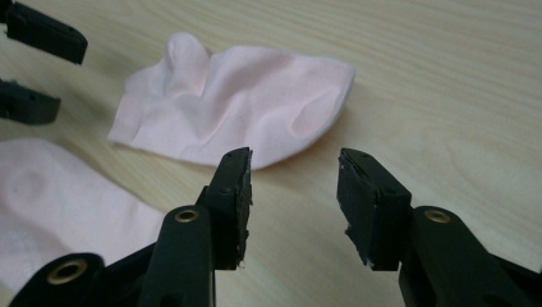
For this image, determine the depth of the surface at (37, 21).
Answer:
6.7 in
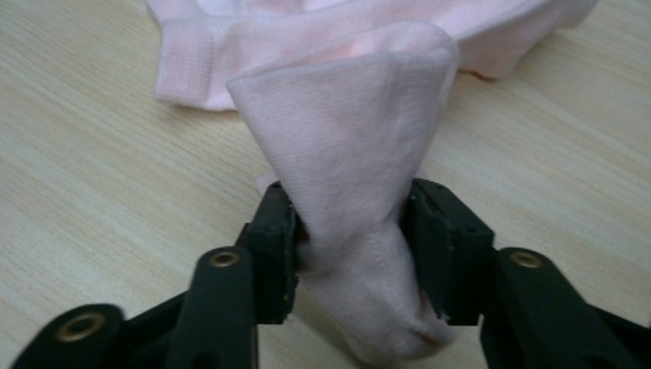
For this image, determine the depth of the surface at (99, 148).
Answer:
5.1 in
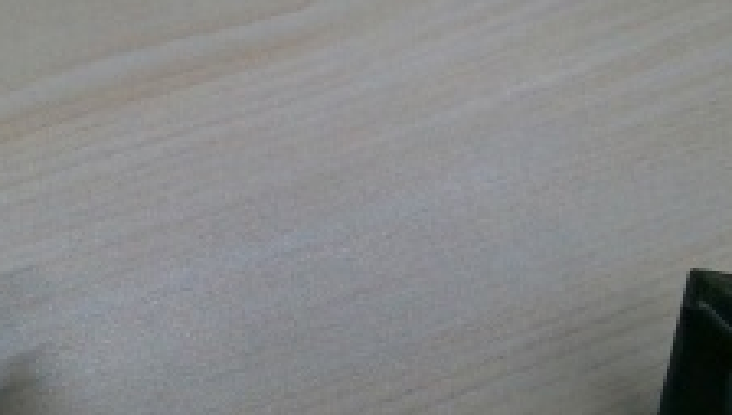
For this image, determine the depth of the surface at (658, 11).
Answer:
5.6 in
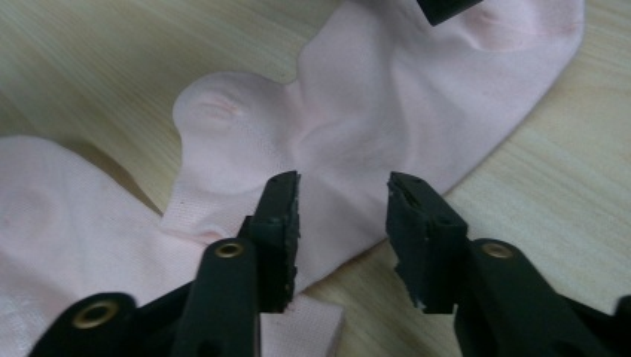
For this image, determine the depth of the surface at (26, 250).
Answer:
5.4 in
